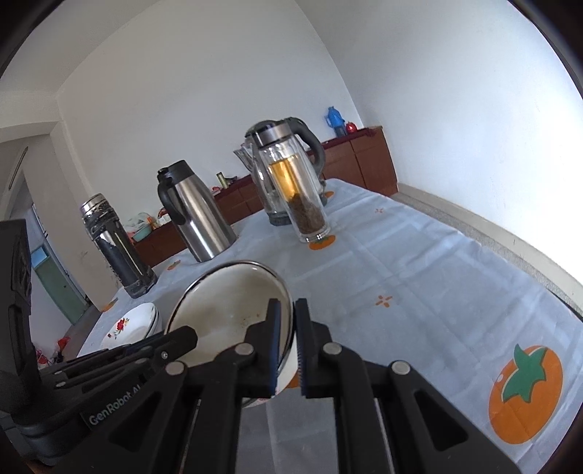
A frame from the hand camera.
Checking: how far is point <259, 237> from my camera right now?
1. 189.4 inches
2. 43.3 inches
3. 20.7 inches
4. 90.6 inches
3
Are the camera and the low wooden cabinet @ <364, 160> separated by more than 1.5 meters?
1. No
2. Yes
2
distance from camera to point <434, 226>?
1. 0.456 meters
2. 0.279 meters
2
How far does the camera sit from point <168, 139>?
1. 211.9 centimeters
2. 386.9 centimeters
1
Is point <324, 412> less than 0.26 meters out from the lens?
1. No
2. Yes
2
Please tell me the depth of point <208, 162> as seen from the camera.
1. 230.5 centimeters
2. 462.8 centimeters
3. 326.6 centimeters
1
